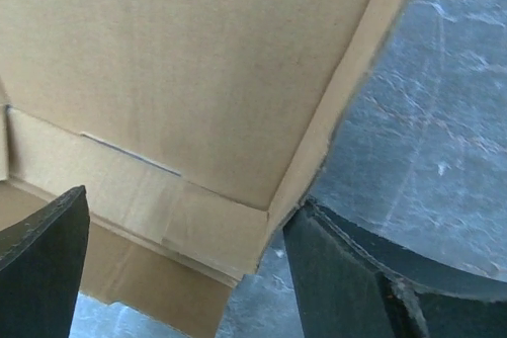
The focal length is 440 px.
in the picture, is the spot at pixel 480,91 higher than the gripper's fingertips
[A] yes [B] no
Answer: A
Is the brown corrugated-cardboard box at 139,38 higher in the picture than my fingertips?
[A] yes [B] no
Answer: A
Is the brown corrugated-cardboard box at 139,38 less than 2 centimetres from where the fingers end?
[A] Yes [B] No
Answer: B
